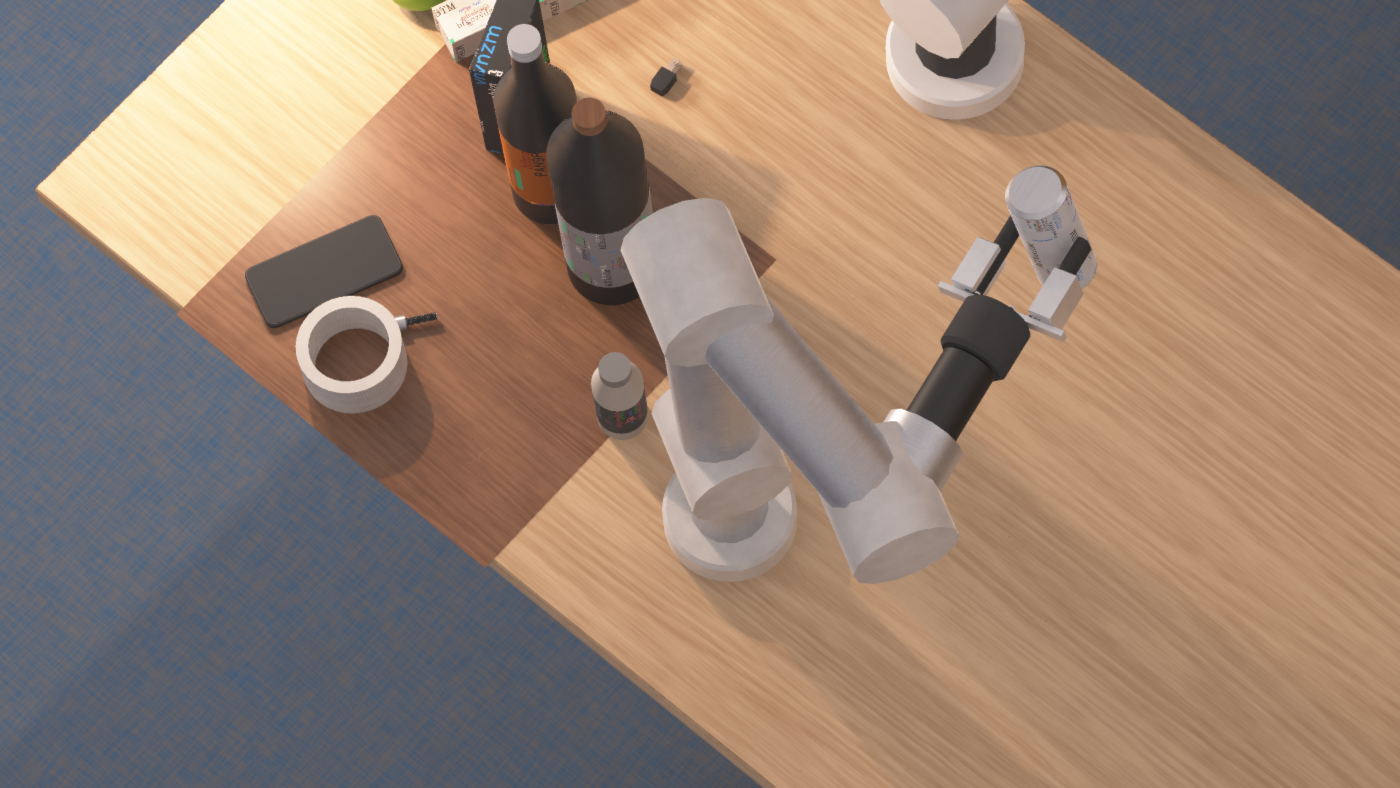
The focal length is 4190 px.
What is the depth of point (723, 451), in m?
3.62
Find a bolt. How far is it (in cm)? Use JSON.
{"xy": [414, 320], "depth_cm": 395.4}
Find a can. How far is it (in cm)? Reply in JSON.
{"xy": [1047, 221], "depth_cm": 349.5}
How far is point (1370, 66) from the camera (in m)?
4.87
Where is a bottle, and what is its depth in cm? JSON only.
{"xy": [531, 121], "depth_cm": 381.7}
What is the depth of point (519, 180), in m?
3.93
